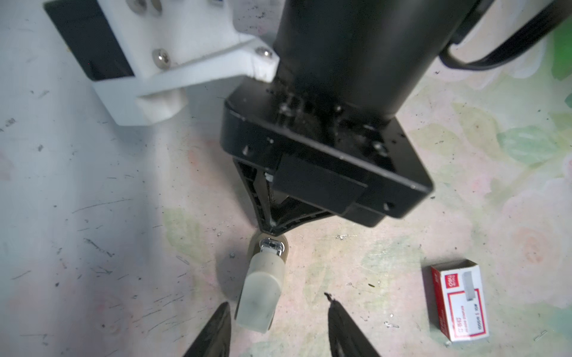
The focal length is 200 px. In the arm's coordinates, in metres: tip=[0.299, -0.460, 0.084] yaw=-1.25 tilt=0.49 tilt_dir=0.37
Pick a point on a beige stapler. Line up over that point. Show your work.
Beige stapler: pixel (260, 294)
Where the gripper would land: (277, 286)
Gap right in the picture ≈ -0.011 m
Gap up in the picture ≈ -0.004 m
Picture right, in the arm's axes = (cos(yaw), sin(yaw)) = (cos(-1.25), sin(-1.25)) = (0.315, -0.949)
Picture up, in the arm's axes = (-sin(yaw), cos(yaw)) = (0.949, 0.315)
Move = gap right × picture right + gap up × picture up = -0.011 × (0.315, -0.949) + (-0.004) × (0.949, 0.315) = (-0.007, 0.009) m
New position = tip + move = (0.299, -0.460) + (-0.007, 0.009) = (0.292, -0.451) m
Length of the move = √((-0.007)² + 0.009²) = 0.011 m
Lined up before moving (within 0.02 m)? 0.011 < 0.02, so yes
